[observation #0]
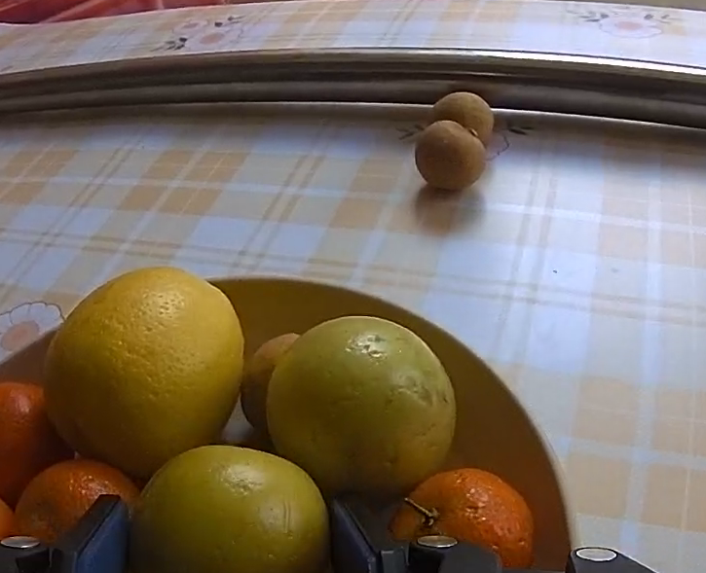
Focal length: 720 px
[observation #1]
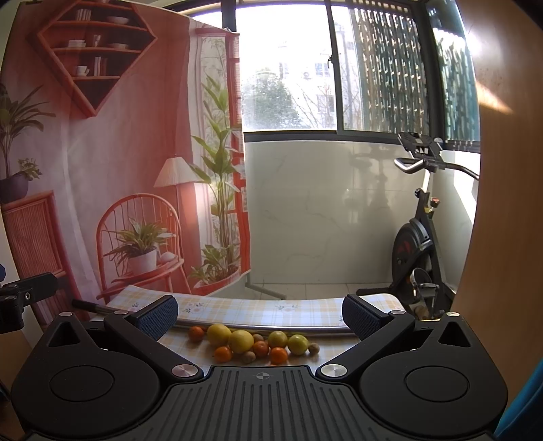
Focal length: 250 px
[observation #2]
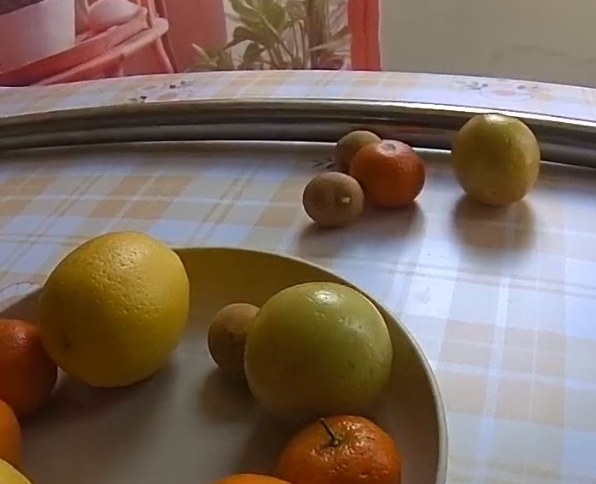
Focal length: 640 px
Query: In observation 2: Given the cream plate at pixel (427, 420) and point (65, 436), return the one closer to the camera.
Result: The cream plate at pixel (427, 420) is nearer.
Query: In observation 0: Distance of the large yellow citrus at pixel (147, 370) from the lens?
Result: The large yellow citrus at pixel (147, 370) sits about 17.3 cm away.
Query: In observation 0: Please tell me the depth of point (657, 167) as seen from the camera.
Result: Somewhere near 28.4 cm.
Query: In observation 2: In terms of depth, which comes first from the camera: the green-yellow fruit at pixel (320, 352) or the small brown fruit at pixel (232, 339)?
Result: The green-yellow fruit is the nearer one.
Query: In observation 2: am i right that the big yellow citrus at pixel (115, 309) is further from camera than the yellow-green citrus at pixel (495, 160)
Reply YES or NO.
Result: NO.
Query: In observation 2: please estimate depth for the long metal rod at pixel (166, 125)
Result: 41.3 cm, roughly.
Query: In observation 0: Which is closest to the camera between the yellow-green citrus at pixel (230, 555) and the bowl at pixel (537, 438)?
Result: The yellow-green citrus is closest.
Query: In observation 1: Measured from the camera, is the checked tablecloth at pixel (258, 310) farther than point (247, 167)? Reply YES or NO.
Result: NO.
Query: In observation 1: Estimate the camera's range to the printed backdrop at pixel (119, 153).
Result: It's about 81.2 cm away.
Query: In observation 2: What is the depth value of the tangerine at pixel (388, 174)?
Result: I'd say 30.9 cm.
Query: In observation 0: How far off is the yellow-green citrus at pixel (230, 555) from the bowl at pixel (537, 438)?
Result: Approximately 8.3 cm.
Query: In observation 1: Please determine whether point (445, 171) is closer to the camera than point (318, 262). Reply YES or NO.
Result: YES.
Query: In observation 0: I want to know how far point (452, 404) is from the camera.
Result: Approximately 17.3 cm.
